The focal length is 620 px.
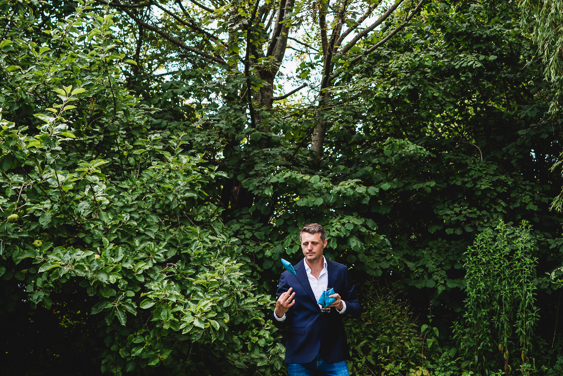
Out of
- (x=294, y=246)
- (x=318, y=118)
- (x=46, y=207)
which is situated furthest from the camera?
(x=318, y=118)

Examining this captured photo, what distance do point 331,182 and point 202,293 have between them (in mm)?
2972

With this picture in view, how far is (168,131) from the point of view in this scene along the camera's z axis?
681cm

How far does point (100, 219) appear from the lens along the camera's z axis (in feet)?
15.2

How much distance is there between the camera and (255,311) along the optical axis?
5147 millimetres

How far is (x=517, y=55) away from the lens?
8051mm

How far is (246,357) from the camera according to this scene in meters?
5.18

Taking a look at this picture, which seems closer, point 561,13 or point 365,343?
point 561,13

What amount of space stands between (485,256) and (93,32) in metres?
4.73

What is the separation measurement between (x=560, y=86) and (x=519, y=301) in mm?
2582

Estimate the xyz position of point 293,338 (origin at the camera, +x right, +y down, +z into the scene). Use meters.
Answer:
(0.09, 1.03, 4.28)

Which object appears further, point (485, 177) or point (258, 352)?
point (485, 177)

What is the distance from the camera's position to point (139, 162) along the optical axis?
5.80 metres

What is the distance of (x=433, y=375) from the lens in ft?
24.1

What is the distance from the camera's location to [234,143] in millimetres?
7637

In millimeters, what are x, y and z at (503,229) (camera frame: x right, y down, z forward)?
(2618, 488, 7049)

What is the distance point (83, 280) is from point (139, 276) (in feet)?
1.19

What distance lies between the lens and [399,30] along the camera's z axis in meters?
8.73

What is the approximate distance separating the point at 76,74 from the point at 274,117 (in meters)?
2.81

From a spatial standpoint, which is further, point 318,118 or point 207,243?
point 318,118

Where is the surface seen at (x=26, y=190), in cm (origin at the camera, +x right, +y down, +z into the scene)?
(-172, 1, 453)

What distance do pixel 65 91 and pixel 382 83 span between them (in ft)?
14.7

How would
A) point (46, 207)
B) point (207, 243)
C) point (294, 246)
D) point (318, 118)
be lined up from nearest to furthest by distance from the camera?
point (46, 207) → point (207, 243) → point (294, 246) → point (318, 118)
